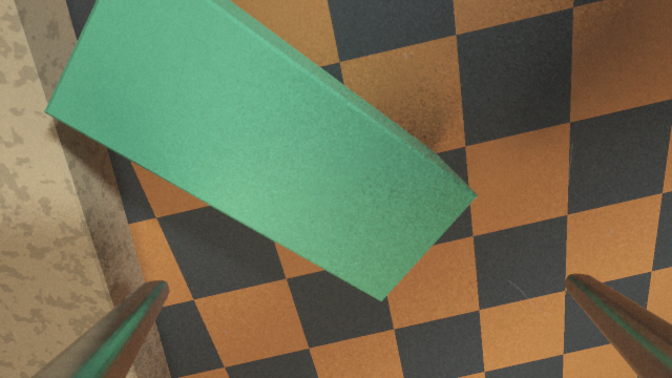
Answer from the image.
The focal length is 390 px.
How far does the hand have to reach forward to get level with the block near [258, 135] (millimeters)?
14 mm
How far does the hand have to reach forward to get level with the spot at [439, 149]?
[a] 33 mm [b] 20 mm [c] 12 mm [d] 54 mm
[d]
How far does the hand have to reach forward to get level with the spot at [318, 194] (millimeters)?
15 mm
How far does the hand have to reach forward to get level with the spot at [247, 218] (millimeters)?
14 mm
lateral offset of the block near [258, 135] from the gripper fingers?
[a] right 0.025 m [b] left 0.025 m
[b]
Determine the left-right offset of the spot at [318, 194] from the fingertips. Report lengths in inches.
left 0.5 in
